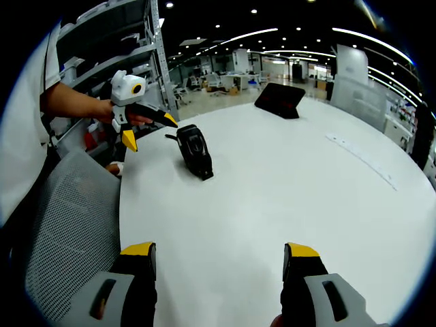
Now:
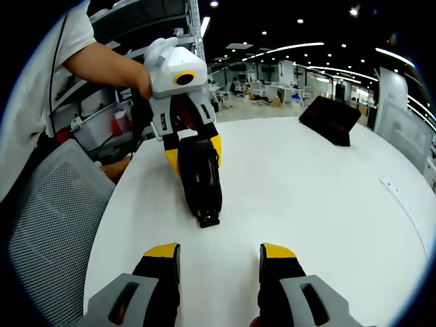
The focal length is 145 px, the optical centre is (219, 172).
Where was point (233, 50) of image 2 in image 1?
[187, 47]
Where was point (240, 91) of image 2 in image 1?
[196, 85]
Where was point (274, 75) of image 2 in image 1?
[229, 65]
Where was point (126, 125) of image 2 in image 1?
[99, 137]
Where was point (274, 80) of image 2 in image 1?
[230, 69]
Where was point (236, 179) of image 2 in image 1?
[216, 151]
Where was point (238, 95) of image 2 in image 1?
[195, 89]
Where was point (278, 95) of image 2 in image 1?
[234, 84]
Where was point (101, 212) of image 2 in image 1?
[115, 203]
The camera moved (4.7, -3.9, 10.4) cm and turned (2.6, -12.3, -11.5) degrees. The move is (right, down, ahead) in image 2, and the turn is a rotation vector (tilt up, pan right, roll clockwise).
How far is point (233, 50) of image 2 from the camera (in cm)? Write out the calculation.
Match in image 1: (187, 47)
Lens distortion: too large to triangulate
Estimated depth ≈ 417.3 cm
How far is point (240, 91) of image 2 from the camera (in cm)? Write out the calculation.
Match in image 1: (196, 85)
Lens distortion: too large to triangulate
Estimated depth ≈ 486.1 cm
